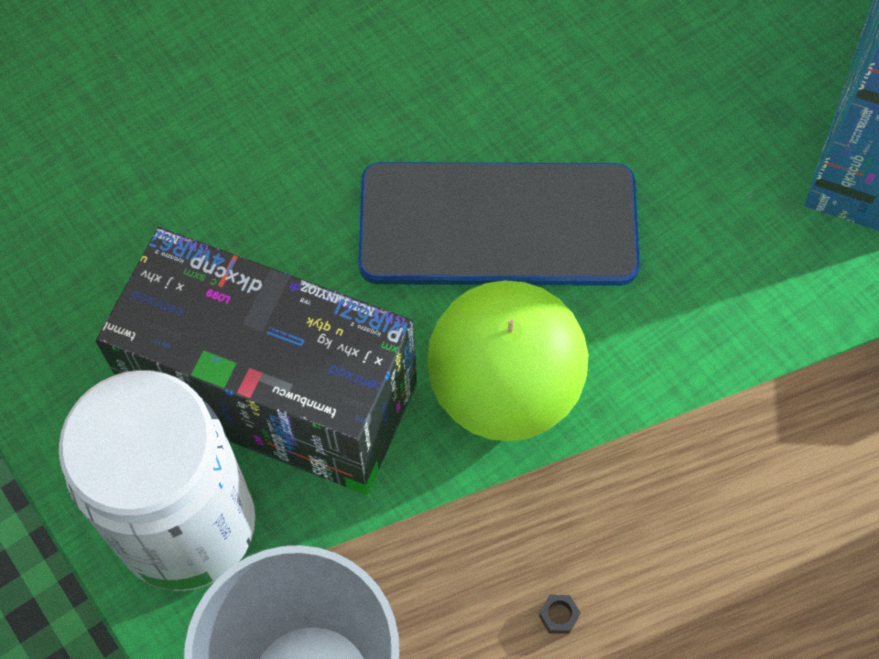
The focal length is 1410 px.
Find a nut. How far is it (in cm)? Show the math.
Location: (569, 605)
Opposite edges: (549, 633), (569, 595)
Size in the image = sqrt((569 - 549)^2 + (633 - 595)^2) = 43 px
Real size ≈ 1.9 cm
Depth = focal length * real size / size in the image = 1410 * 1.9 / 43 = 62.3 cm
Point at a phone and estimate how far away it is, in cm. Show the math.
Location: (498, 223)
Opposite edges: (360, 222), (637, 224)
Size in the image = sqrt((637 - 360)^2 + (224 - 222)^2) = 277 px
Real size ≈ 14.1 cm
Depth = focal length * real size / size in the image = 1410 * 14.1 / 277 = 71.8 cm
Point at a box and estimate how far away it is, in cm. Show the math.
Location: (268, 355)
Opposite edges: (117, 301), (403, 412)
Size in the image = sqrt((403 - 117)^2 + (412 - 301)^2) = 307 px
Real size ≈ 14.2 cm
Depth = focal length * real size / size in the image = 1410 * 14.2 / 307 = 65.2 cm
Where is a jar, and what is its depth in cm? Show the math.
Location: (157, 479)
Opposite edges: (97, 529), (222, 429)
Size in the image = sqrt((222 - 97)^2 + (529 - 429)^2) = 160 px
Real size ≈ 6.3 cm
Depth = focal length * real size / size in the image = 1410 * 6.3 / 160 = 55.5 cm
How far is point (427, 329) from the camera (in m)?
0.70
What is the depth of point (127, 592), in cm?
64.9
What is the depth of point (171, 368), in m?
0.61
